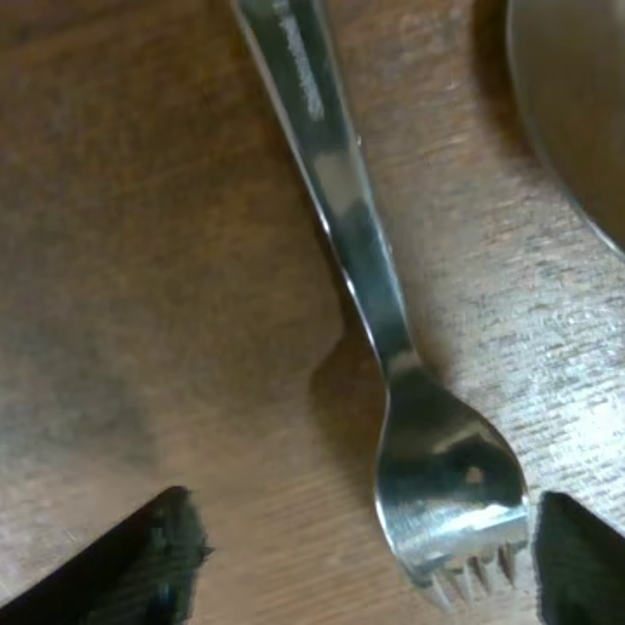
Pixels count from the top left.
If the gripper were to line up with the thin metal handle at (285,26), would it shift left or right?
Left.
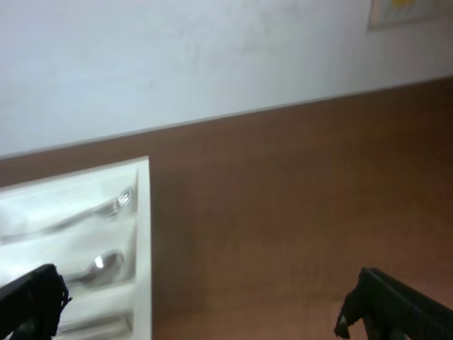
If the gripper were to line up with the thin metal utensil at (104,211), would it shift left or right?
Left.
